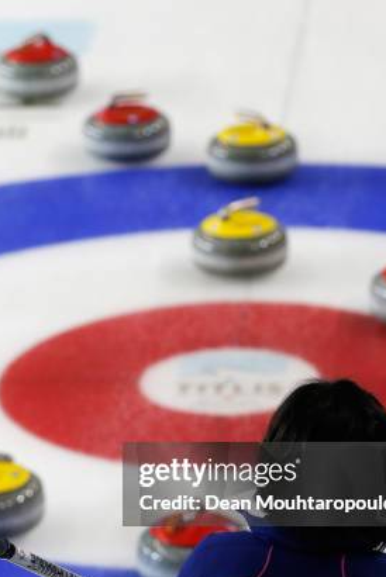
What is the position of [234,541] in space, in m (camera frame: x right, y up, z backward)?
(0.06, -0.38, -5.80)

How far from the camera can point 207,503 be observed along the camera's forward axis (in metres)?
6.39

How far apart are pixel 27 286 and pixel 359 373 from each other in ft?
6.09

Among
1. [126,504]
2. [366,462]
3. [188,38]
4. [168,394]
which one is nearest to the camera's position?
[366,462]

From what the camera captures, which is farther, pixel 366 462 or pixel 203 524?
pixel 203 524

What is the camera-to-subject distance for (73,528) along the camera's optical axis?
10.5 metres

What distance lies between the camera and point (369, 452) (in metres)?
5.60

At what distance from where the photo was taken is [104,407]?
1186cm

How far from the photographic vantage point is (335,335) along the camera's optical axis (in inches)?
503

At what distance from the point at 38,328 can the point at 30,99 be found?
443 cm

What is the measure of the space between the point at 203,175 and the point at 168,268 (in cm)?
163

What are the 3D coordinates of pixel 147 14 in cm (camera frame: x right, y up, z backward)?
(-23, 139, -1960)

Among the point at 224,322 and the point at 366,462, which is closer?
the point at 366,462

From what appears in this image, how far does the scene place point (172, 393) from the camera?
474 inches

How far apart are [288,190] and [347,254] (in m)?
1.14

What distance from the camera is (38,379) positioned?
12.2 m

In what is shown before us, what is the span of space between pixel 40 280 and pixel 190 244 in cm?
69

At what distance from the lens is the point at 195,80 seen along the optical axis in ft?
58.3

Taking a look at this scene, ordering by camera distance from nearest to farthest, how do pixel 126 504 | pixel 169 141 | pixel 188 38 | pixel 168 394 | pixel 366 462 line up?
1. pixel 366 462
2. pixel 126 504
3. pixel 168 394
4. pixel 169 141
5. pixel 188 38

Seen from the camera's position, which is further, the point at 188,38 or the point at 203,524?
the point at 188,38

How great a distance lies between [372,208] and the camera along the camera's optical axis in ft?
48.7

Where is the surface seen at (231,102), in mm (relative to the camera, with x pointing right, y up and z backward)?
(173, 833, -17185)

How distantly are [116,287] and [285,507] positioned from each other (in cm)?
805
